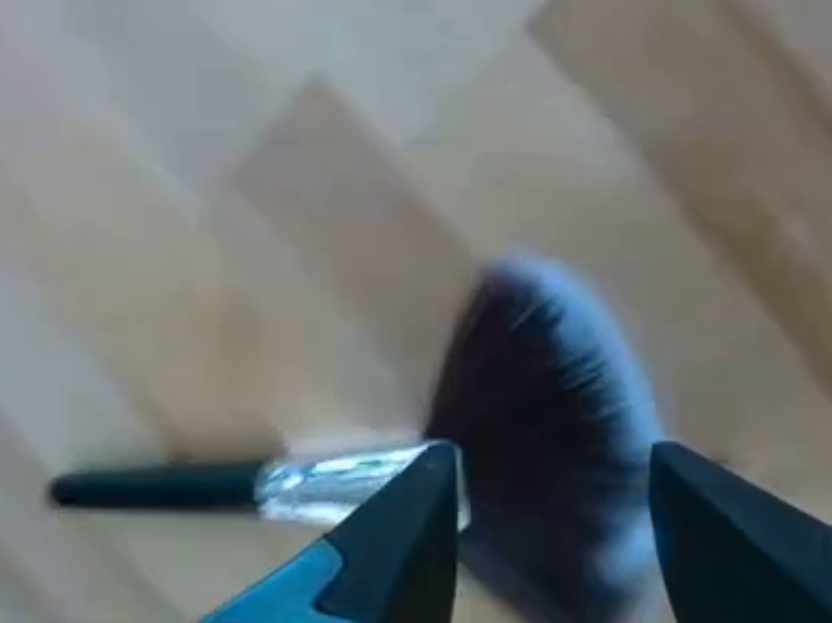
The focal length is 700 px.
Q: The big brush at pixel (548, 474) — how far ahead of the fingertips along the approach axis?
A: ~1.3 centimetres
